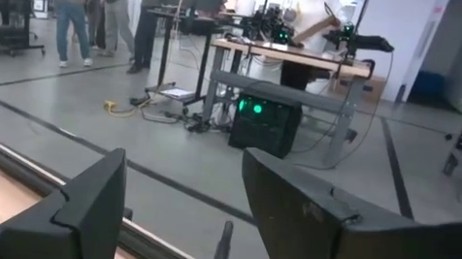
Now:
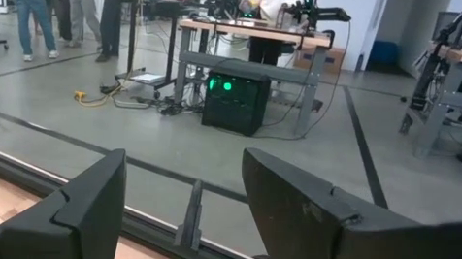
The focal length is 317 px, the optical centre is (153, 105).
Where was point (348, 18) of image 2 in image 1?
[391, 49]
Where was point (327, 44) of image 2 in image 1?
[366, 74]
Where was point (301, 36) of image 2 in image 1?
[338, 64]
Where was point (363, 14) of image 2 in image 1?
[408, 42]
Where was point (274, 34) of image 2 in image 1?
[309, 60]
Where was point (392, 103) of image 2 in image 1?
[435, 140]
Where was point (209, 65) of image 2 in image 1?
[240, 86]
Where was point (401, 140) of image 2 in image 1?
[443, 181]
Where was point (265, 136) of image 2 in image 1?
[294, 163]
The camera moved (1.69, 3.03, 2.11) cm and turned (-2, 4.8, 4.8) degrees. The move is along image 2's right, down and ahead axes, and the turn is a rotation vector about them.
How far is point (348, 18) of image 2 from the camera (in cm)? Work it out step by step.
Same point in image 1: (391, 49)
Lens distortion: small
Corrected for the turn = (391, 49) rotated by (2, -4.8, -4.8) degrees = (348, 23)
Parallax in y = 23 − 18 = 5 px, too small to triangulate
Depth by eye ≈ 242.7 cm
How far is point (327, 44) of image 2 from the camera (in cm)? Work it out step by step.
Same point in image 1: (366, 74)
Lens distortion: small
Corrected for the turn = (366, 74) rotated by (2, -4.8, -4.8) degrees = (327, 49)
Parallax in y = 49 − 44 = 5 px, too small to triangulate
Depth by eye ≈ 224.1 cm
